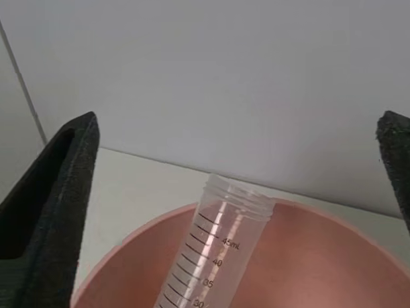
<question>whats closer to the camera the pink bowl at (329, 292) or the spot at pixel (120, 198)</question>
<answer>The pink bowl at (329, 292)</answer>
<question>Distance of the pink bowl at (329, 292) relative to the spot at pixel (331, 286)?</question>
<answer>About 0.3 centimeters</answer>
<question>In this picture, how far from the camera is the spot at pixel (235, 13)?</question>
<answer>About 20.9 centimeters</answer>
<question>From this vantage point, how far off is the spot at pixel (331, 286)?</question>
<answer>About 21.0 centimeters</answer>
